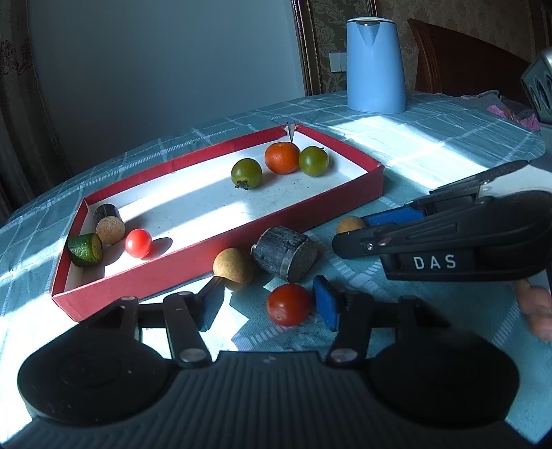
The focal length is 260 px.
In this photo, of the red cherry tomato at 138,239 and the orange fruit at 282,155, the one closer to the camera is the red cherry tomato.
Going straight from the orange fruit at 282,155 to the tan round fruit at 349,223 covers 5.6 inches.
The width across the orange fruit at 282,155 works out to 1.6 inches.
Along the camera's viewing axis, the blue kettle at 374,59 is 17.9 inches out.
